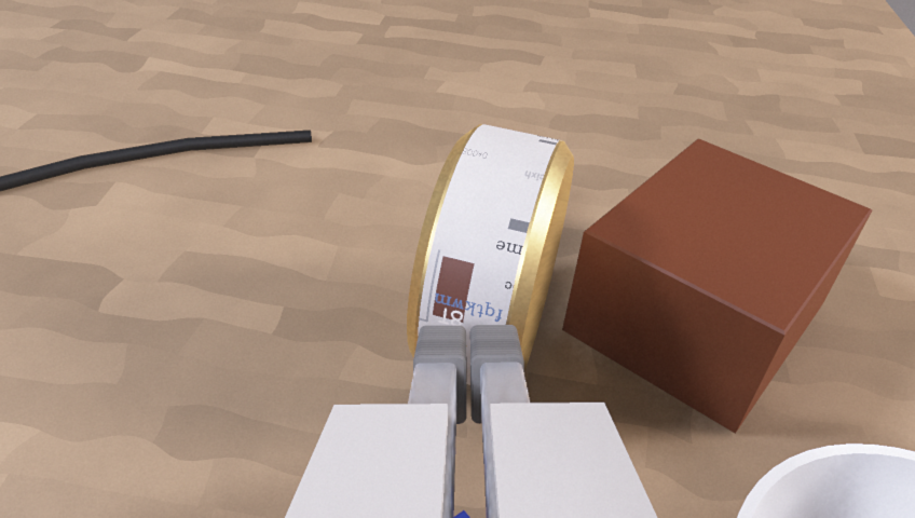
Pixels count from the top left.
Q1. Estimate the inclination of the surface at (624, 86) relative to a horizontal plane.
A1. 0°

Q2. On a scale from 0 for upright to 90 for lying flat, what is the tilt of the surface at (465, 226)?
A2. 50°

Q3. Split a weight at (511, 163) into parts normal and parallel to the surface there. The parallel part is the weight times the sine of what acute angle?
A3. 10°

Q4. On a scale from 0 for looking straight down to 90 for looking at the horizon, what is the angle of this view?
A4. 50°

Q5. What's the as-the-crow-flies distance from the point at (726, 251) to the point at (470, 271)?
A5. 10 cm

